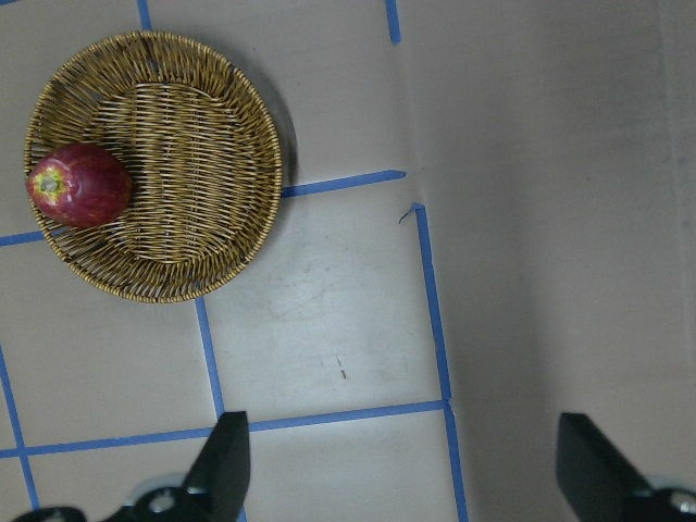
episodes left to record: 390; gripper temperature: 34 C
How far back from the lens is the spot at pixel (x=278, y=484)?
=> Roughly 0.538 m.
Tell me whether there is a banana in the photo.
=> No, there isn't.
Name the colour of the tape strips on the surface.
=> The tape strips are blue.
Compute the depth of the basket seen at (x=186, y=163) in camera coordinates.
=> Roughly 0.503 m.
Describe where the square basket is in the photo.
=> The basket is round, at the upper left.
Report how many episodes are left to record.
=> 390 episodes
The basket seen at (x=186, y=163) from the spot at pixel (x=322, y=115), distance?
=> Roughly 0.144 m.
